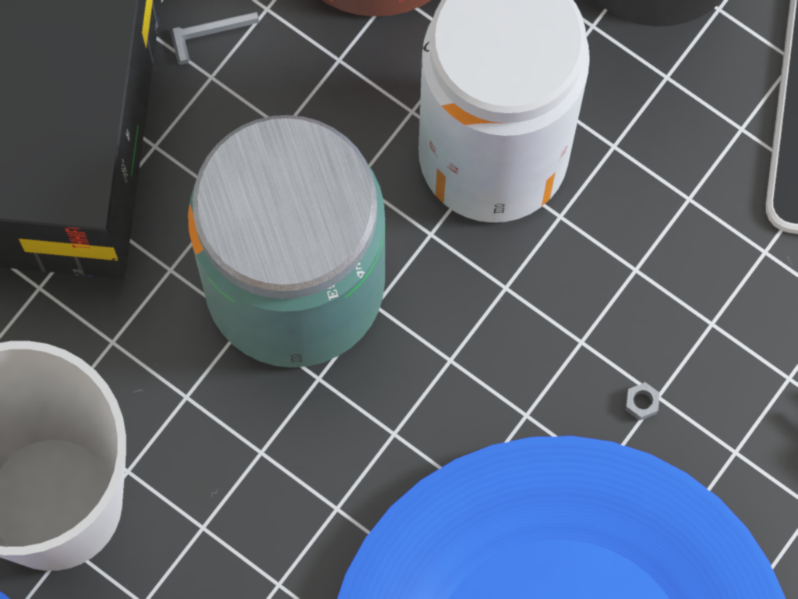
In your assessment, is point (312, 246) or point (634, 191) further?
point (634, 191)

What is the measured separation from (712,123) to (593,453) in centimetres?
15.6

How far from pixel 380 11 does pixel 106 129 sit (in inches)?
5.64

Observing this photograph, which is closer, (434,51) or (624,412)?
(434,51)

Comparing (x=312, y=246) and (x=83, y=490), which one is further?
(x=83, y=490)

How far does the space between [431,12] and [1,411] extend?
10.12 inches

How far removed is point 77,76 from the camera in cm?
101.3

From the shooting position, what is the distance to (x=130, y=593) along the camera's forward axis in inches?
40.53

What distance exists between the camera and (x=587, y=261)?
106.7 cm

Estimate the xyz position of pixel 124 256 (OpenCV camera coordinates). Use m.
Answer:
(-0.113, -0.018, 1.054)

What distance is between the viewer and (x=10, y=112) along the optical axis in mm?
1009

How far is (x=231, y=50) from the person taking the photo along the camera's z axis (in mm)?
1092

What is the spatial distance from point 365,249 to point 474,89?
0.07m

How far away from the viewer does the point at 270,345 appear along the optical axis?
1017 millimetres

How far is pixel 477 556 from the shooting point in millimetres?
1029

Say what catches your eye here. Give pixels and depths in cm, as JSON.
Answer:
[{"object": "nut", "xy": [647, 391], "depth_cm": 104.7}]

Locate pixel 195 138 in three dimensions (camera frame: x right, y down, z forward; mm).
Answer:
(-86, -68, 1081)

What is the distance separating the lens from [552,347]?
1.06m
